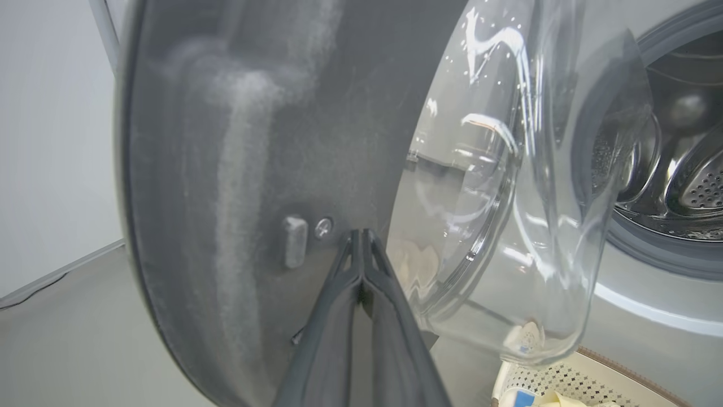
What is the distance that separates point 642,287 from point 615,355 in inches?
5.29

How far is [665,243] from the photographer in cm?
36.2

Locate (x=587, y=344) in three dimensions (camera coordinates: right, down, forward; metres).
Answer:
(0.387, 0.252, 0.458)

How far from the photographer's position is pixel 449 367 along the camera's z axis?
1.794 feet

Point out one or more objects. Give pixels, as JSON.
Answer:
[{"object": "open washing machine door", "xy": [226, 142]}]

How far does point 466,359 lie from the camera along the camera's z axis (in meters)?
0.560

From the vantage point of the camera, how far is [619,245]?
391mm

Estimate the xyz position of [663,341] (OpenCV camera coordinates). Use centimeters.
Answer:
(44.1, 20.9, 37.5)

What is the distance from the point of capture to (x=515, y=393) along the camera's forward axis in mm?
480

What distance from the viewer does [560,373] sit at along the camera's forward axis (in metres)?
0.454

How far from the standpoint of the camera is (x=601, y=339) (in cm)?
43.7

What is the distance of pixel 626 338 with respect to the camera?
41.0cm
